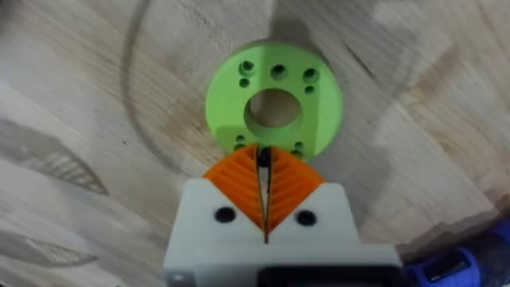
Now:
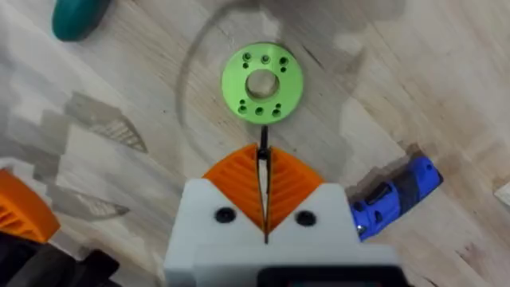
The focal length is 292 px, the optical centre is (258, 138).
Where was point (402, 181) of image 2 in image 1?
[485, 251]
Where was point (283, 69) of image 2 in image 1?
[309, 89]
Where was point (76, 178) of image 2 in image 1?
[21, 222]
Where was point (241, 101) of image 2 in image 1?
[239, 137]
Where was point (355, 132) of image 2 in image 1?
[417, 177]
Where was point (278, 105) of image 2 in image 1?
[299, 144]
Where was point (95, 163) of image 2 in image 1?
[40, 205]
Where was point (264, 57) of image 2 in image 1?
[276, 69]
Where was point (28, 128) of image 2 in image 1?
out of view
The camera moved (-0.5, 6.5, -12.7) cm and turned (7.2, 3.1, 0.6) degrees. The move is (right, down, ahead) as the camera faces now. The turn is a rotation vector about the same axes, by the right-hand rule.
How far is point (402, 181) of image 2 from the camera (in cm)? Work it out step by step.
Same point in image 1: (485, 251)
Lens distortion: small
Without the rotation = (485, 251) rotated by (-7.2, -3.1, -0.6) degrees = (474, 287)
Shift in y = 287 − 181 = 106 px
Pixels from centre = 287 − 138 = 149 px
Depth = (focal length × move down − pixels from centre × move ahead) / shift = (292 × 6.5 − 149 × (-12.7)) / 106 = (1898 − (-1892.3)) / 106 = 3790.3 / 106 = 35.8 cm
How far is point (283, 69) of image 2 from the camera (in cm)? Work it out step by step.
Same point in image 1: (309, 89)
Lens distortion: small
Without the rotation = (309, 89) rotated by (-7.2, -3.1, -0.6) degrees = (292, 126)
Shift in y = 126 − 69 = 57 px
Pixels from centre = 126 − 138 = -12 px
Depth = (focal length × move down − pixels from centre × move ahead) / shift = (292 × 6.5 − (-12) × (-12.7)) / 57 = (1898 − 152.4) / 57 = 1745.6 / 57 = 30.6 cm
